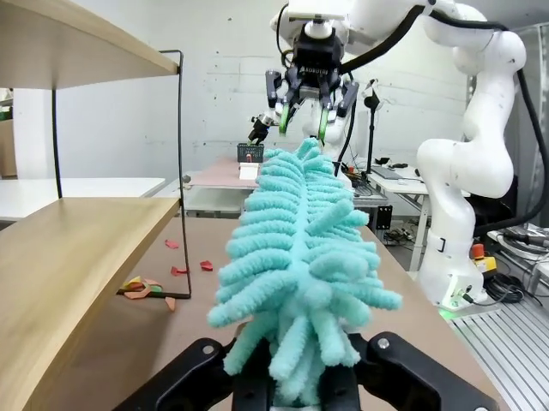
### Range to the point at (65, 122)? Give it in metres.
around 1.580 metres

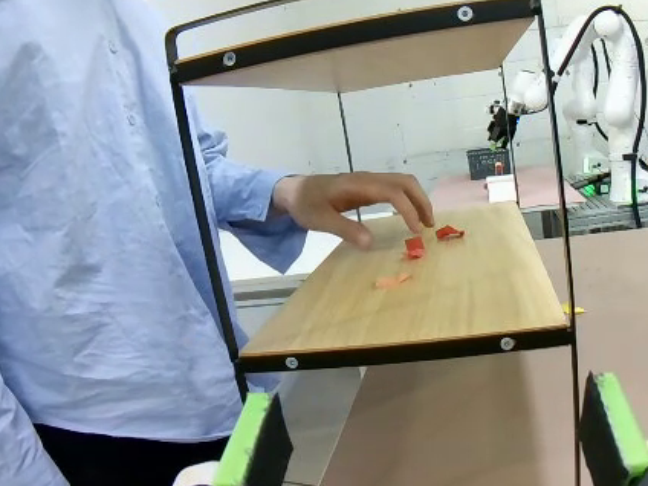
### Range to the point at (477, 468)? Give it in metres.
around 0.420 metres

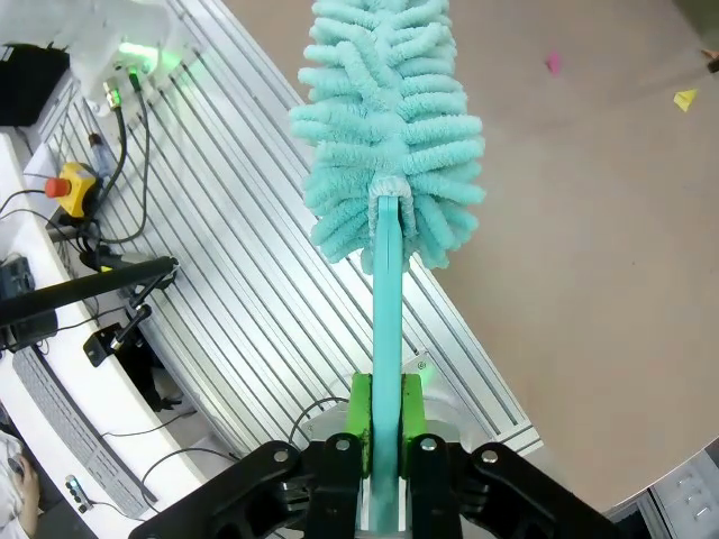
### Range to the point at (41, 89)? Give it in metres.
around 1.429 metres

